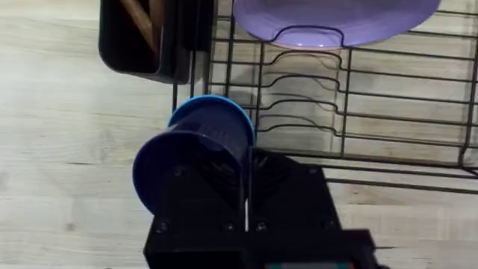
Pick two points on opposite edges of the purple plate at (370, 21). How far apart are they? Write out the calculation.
Actual size ~ 17.4 cm
Opposite edges: (239, 24), (419, 24)
Size in pixels = 419 - 239 = 180 px
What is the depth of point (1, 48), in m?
0.347
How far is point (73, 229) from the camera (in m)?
0.359
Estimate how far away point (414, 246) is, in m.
0.367
